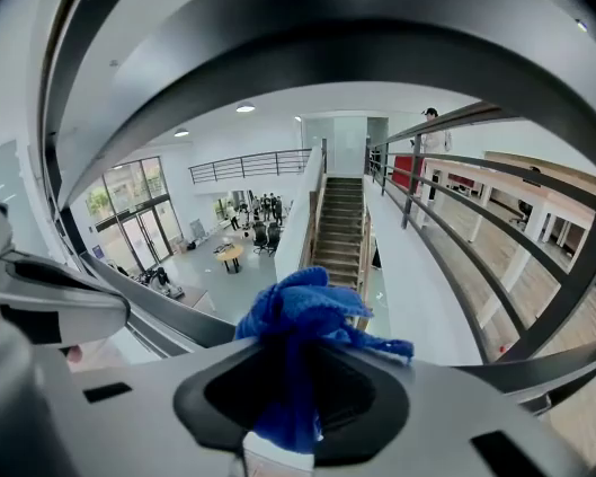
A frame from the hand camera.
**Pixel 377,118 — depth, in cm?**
609.9 cm

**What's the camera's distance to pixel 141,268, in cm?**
554.5 cm

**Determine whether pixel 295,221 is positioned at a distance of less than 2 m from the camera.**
Nope

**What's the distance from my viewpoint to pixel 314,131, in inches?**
273.5 in

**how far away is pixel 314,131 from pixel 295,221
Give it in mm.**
5720 mm

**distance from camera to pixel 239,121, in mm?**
5879 mm

